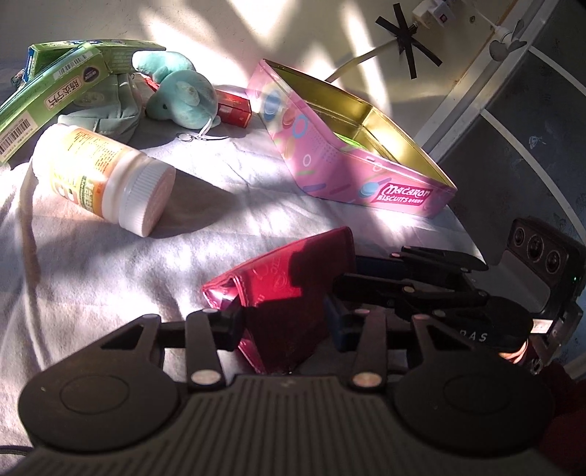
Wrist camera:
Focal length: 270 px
Please give distance of the red pouch near (278,286) from the tin near (366,183).
21.1 cm
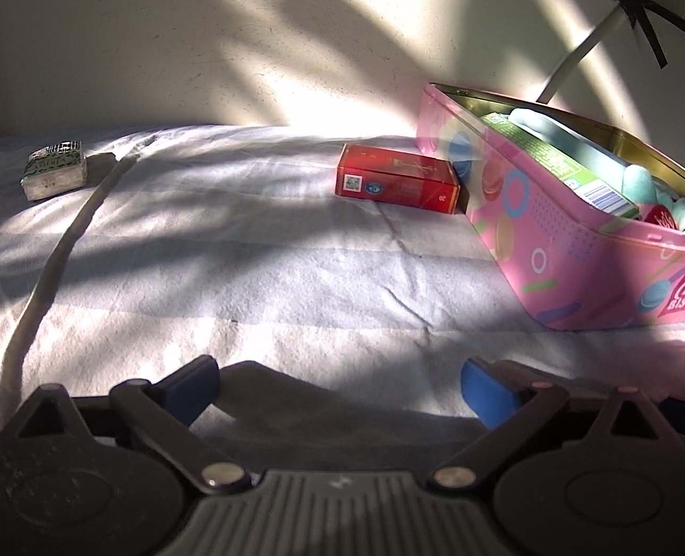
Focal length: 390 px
Please give distance of the point at (661,183) from the pale teal pouch near (554,128).
15.5 cm
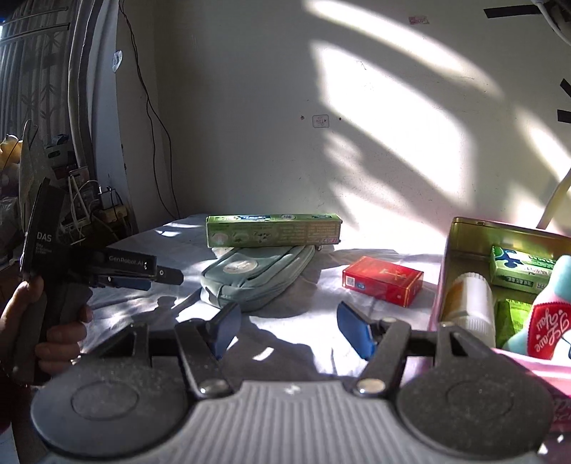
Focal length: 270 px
Please give distance of the point at (219,201) from the point at (474,164).
60.8 cm
